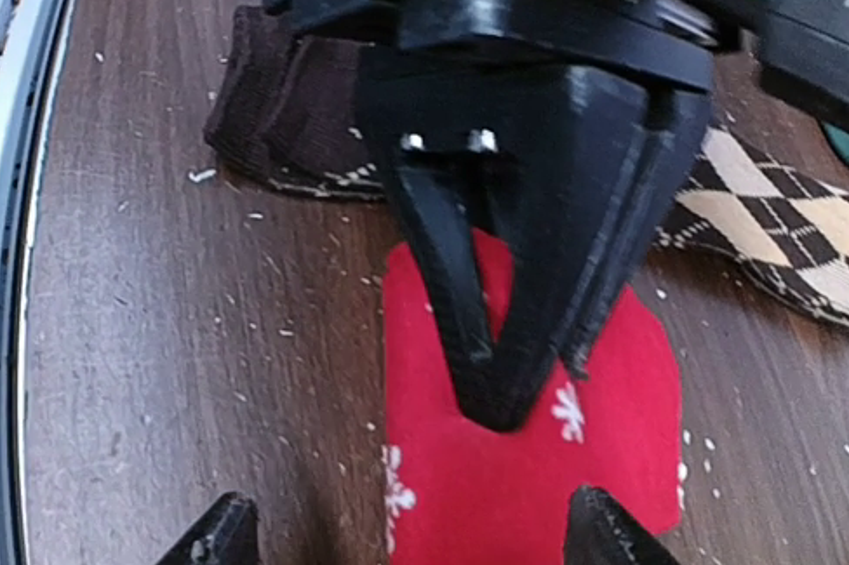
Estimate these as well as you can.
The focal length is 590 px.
| jaw tips to the brown argyle sock located at x=823, y=252 forward along the approach axis (centimeters) | 12.0 |
| the red sock located at x=475, y=496 approach depth from the gripper tips (centimeters) | 1.7 |
| the brown argyle sock located at x=823, y=252 left-right relation to gripper | right |
| the red sock located at x=475, y=496 offset from gripper (L/R) (centimeters) | right: 1.3 |
